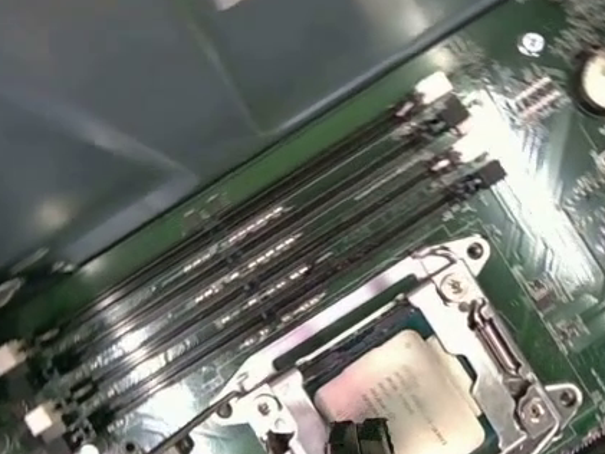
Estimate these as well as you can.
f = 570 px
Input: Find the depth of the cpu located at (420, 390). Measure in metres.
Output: Depth: 0.175 m.
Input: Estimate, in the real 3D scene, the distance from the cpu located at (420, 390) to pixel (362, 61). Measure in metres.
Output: The distance is about 0.101 m.
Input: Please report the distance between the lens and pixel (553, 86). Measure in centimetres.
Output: About 18.4 cm from the camera.
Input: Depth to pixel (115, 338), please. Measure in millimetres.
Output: About 184 mm.
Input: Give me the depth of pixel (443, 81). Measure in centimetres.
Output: Around 16.6 cm.
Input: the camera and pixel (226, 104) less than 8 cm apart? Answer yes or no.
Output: no
